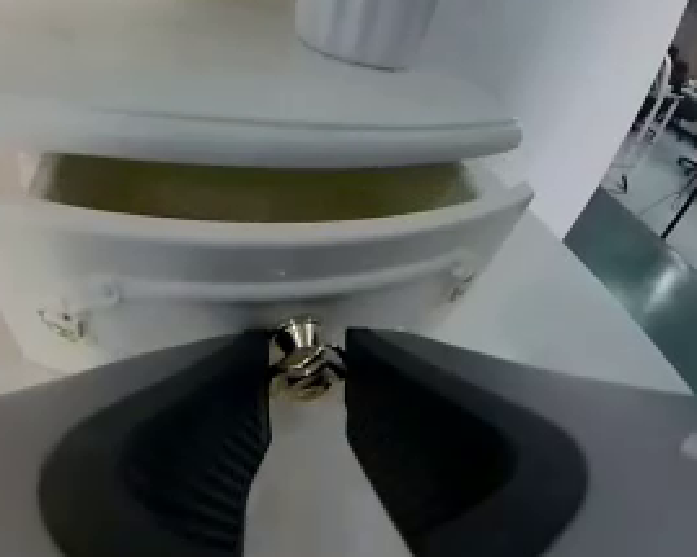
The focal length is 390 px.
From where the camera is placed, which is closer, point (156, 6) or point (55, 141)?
point (55, 141)

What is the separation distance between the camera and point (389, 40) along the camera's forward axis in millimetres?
132

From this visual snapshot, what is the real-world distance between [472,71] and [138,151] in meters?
0.31

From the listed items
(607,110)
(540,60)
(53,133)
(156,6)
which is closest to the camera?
(53,133)

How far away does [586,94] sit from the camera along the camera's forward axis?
1.335ft

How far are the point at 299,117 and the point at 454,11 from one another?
0.25 metres

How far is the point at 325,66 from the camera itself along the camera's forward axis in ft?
0.42

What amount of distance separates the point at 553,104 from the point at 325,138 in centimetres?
40.8

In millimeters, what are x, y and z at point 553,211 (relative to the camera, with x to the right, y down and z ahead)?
(324, -91, 591)

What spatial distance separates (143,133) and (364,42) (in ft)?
0.31

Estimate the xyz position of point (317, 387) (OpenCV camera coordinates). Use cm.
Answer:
(-0.8, 3.0, 11.2)

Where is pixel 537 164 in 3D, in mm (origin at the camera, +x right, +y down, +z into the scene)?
(244, -132, 466)

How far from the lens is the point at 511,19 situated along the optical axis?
0.914 feet

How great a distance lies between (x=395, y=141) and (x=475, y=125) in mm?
38

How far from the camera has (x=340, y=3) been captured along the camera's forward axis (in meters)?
0.12

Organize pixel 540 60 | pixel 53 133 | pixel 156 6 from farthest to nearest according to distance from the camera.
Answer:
pixel 540 60 → pixel 156 6 → pixel 53 133

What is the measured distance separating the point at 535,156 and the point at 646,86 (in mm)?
250

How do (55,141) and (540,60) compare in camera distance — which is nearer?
(55,141)

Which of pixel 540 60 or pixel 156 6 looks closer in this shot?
pixel 156 6

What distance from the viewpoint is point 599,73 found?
0.39 metres

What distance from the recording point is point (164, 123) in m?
0.08

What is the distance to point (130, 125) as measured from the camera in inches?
3.15

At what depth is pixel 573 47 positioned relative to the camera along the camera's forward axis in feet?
1.11
